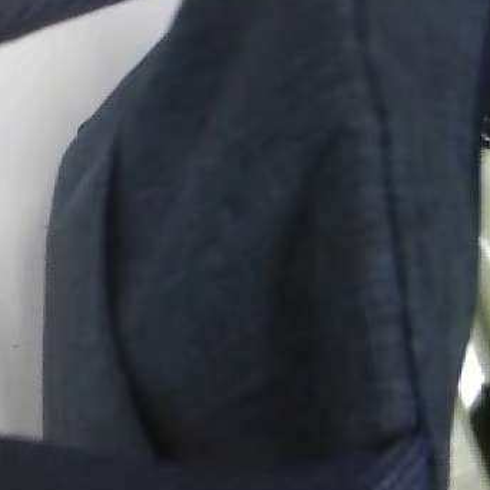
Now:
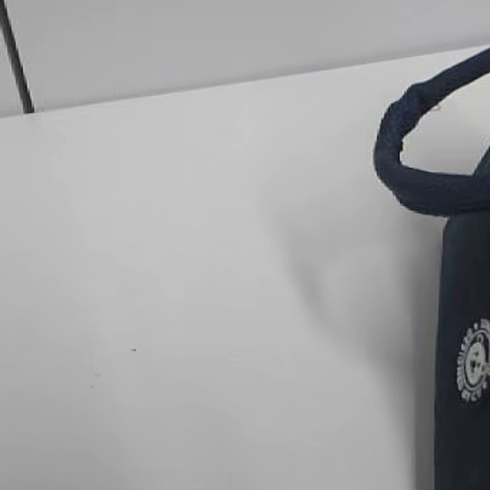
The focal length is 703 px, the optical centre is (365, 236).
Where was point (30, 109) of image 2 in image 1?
out of view
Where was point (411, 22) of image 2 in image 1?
out of view
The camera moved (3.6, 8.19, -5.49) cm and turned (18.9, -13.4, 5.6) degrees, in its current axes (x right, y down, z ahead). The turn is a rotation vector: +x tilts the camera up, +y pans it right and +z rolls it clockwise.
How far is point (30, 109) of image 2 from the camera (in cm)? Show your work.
In image 1: out of view, so can't triangulate
Estimated depth ≈ 40.9 cm
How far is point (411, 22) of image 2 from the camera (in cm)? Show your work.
In image 1: out of view, so can't triangulate
Estimated depth ≈ 46.1 cm
